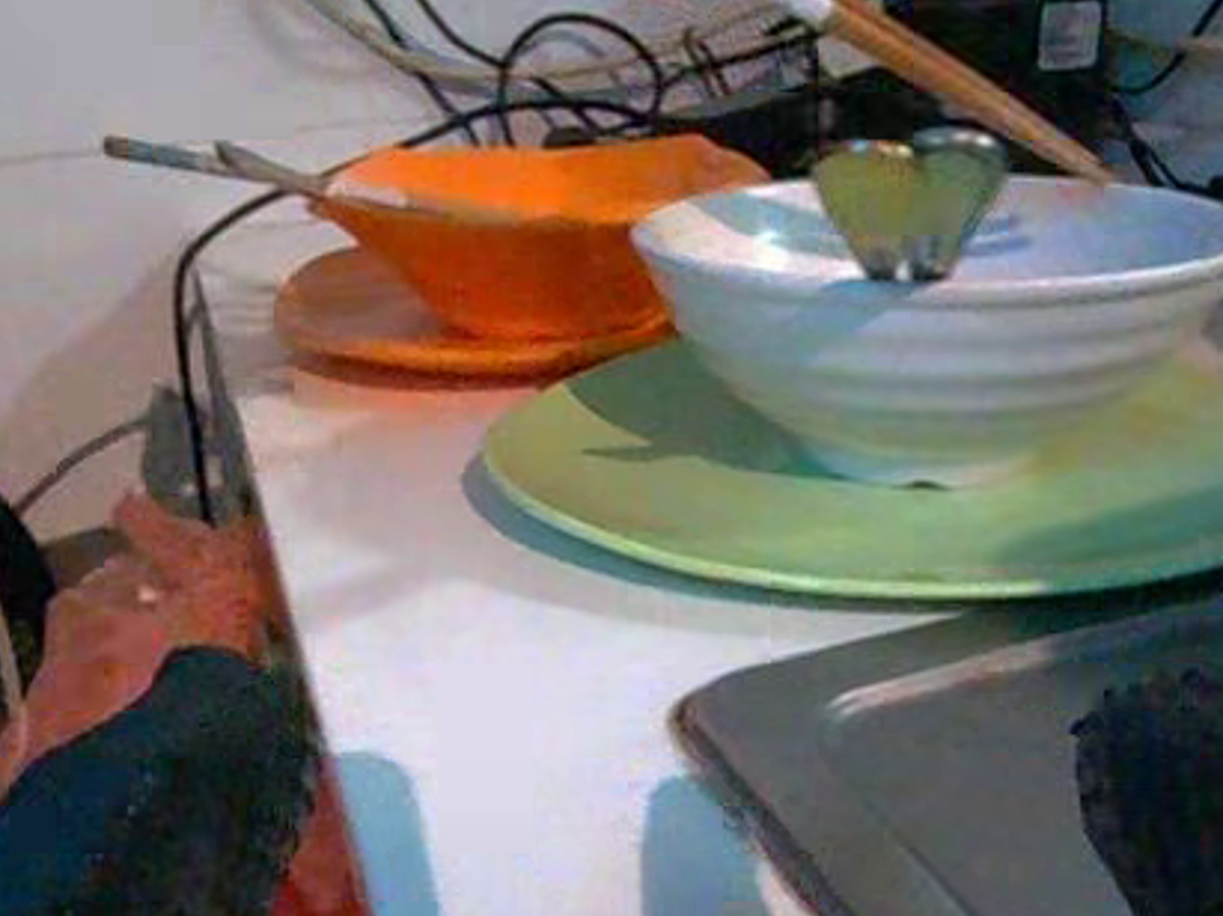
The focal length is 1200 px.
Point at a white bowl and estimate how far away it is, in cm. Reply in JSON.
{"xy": [897, 379], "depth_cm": 26.8}
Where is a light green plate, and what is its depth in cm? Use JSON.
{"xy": [1200, 474], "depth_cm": 30.5}
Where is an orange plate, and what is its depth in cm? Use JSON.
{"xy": [346, 304], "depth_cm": 50.1}
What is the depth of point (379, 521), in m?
0.337
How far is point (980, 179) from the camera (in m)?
0.215
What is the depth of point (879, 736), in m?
0.226
